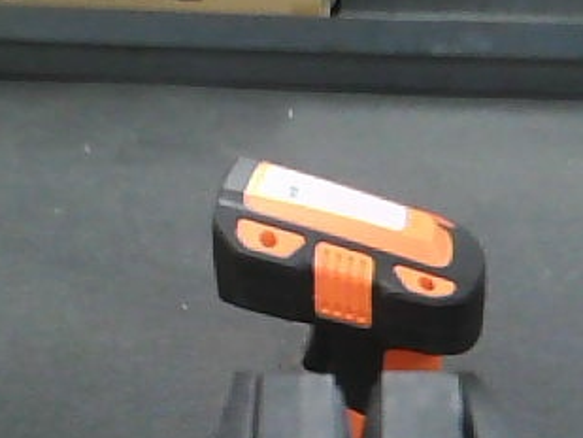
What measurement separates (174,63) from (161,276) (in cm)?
39.0

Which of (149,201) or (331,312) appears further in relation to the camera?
(149,201)

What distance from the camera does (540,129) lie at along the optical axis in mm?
841

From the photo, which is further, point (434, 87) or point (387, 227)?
point (434, 87)

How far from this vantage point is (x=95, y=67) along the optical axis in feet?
3.26

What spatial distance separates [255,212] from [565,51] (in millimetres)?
638

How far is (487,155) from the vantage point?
0.79 m

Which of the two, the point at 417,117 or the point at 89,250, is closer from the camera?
the point at 89,250

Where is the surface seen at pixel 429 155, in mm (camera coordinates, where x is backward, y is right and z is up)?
(-797, 118, 54)

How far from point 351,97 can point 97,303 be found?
1.328 feet

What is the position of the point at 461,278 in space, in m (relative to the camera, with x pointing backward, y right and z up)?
(-0.334, 0.061, -0.022)

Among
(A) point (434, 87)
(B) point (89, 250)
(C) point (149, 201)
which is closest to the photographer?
(B) point (89, 250)

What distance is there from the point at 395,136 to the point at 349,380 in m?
0.48

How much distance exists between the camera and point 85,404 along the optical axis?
527 mm

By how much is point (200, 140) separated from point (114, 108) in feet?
0.41

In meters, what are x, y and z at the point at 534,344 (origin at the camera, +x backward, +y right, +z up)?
(-0.554, 0.146, -0.075)

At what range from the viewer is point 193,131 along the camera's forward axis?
86.8cm

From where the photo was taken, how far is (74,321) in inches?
23.63

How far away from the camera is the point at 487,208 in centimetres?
71.0

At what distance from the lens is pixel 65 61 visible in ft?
3.27

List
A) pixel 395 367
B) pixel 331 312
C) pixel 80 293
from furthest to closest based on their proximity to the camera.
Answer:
1. pixel 80 293
2. pixel 395 367
3. pixel 331 312

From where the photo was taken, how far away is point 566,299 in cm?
59.5

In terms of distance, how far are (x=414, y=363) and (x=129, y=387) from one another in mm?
223
